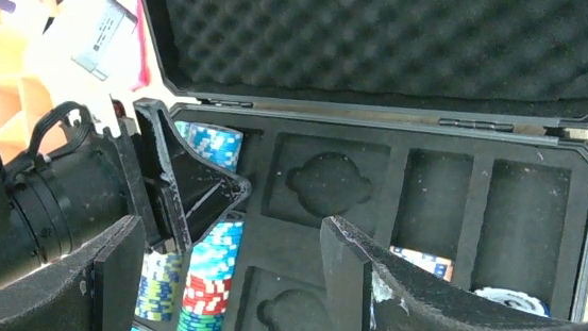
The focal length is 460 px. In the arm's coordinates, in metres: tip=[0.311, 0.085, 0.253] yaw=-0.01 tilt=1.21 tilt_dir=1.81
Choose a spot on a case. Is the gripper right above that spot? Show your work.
Case: pixel (458, 21)
Where the gripper would land: (391, 256)
Gap right in the picture ≈ 0.061 m
Gap up in the picture ≈ 0.139 m
Picture right, in the arm's axes = (cos(yaw), sin(yaw)) = (cos(-0.01), sin(-0.01)) = (1.000, -0.010)
Picture up, in the arm's axes = (-sin(yaw), cos(yaw)) = (0.010, 1.000)
Move = gap right * picture right + gap up * picture up = 0.061 * (1.000, -0.010) + 0.139 * (0.010, 1.000) = (0.062, 0.138) m
Target = tip + move = (0.311, 0.085) + (0.062, 0.138) = (0.373, 0.223) m
Length of the move = sqrt(0.062^2 + 0.138^2) = 0.151 m
Lined up (within 0.02 m)? 0.151 >= 0.02, so no
